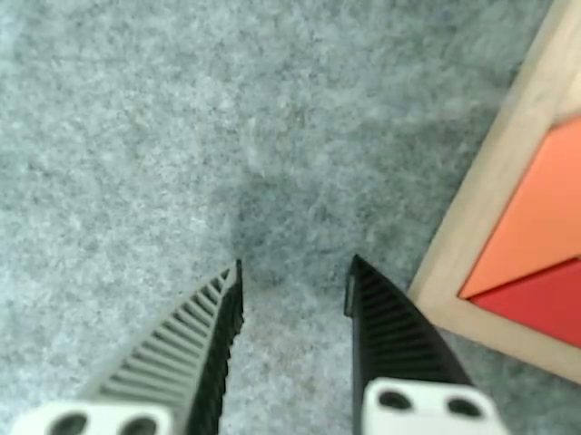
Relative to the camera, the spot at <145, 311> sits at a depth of 121 millimeters.
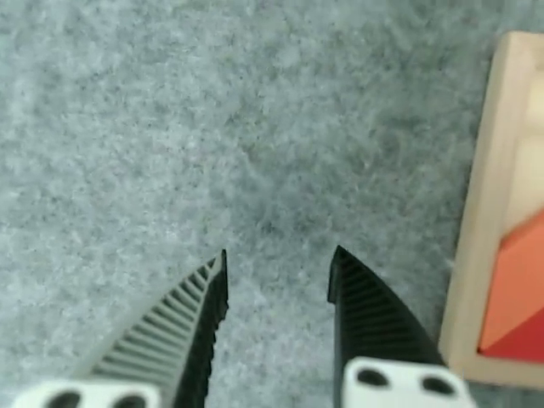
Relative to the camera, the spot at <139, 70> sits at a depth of 128 millimeters.
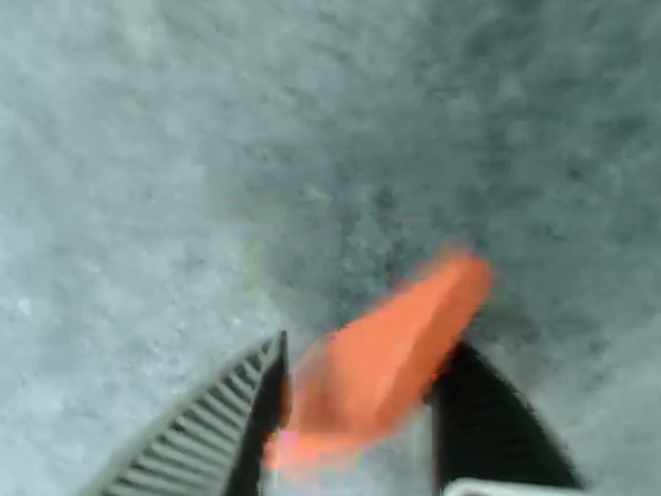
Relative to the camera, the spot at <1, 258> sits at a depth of 137 millimeters.
